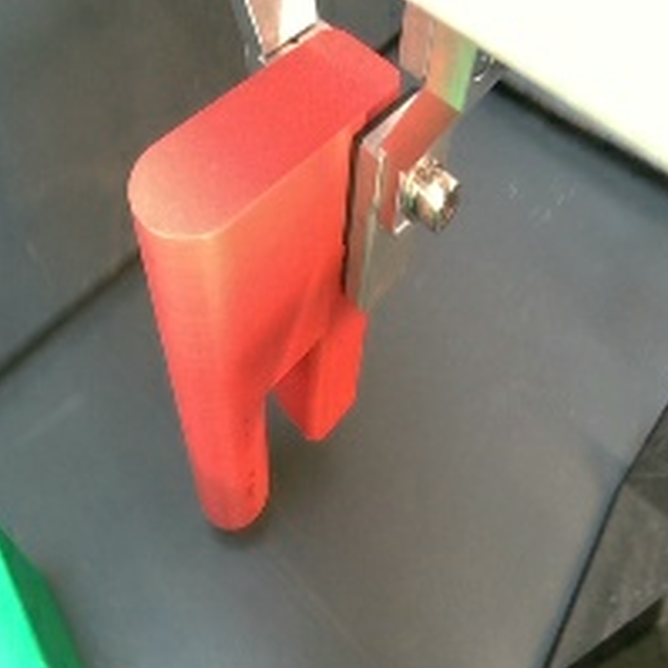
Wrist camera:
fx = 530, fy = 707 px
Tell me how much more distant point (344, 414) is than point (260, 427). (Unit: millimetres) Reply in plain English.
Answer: Relative to the camera, point (344, 414) is deeper than point (260, 427) by 64 mm.
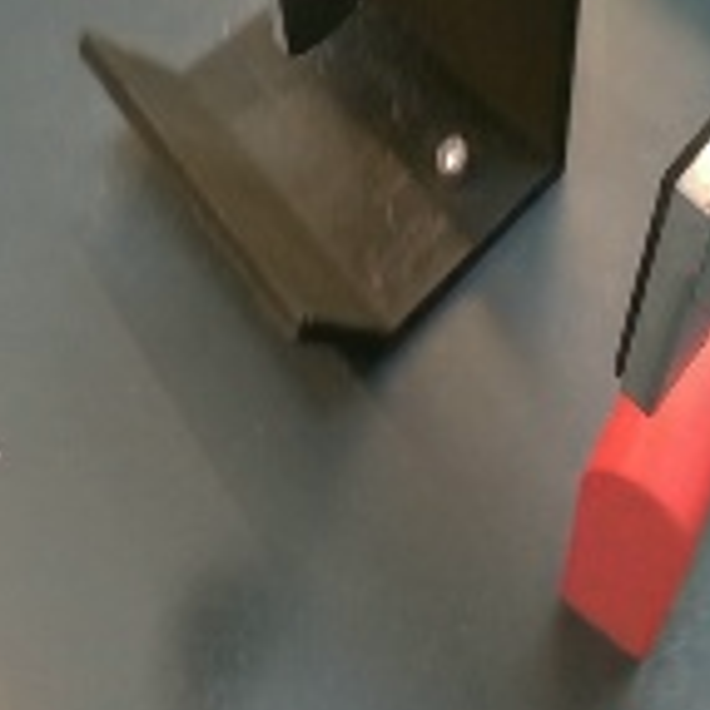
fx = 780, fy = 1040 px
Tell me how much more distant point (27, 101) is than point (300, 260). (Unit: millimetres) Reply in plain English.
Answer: Relative to the camera, point (27, 101) is deeper than point (300, 260) by 78 mm.
